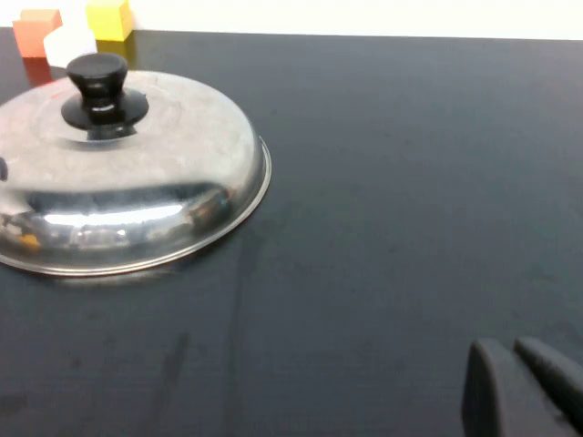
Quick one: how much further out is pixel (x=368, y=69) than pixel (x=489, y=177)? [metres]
0.142 meters
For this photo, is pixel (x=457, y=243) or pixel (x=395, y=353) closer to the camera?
pixel (x=395, y=353)
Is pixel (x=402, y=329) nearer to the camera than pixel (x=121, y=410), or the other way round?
pixel (x=121, y=410)
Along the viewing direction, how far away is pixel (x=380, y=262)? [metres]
0.325 meters
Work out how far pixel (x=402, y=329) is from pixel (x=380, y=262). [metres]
0.051 meters
